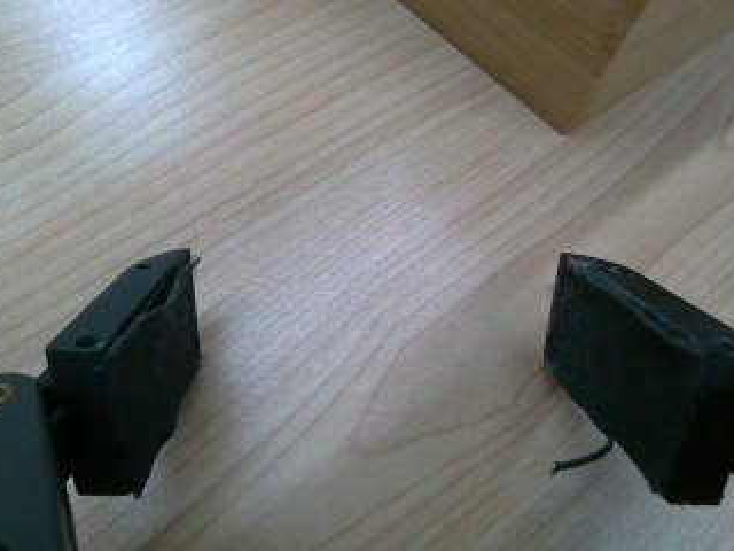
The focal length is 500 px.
> Is it more than 4 centimeters from the camera to the point at 72,366? Yes or no?
yes
> Work out how far the point at 63,228 is from the camera's viewpoint. Answer in a sentence.
The camera is separated from the point at 63,228 by 11.3 centimeters.
> Between the point at 391,409 and the point at 673,281, how much farther out is the latter? Answer in a sentence.
Relative to the point at 391,409, the point at 673,281 is further back by 2.1 centimeters.
> How far away from the viewer does the point at 287,375 sit? Answer in a sentence.
The distance between the camera and the point at 287,375 comes out to 10.4 centimeters.
> What's the range from the camera to the point at 106,258? Tell me briefly.
The scene depth at the point at 106,258 is 11.1 centimeters.
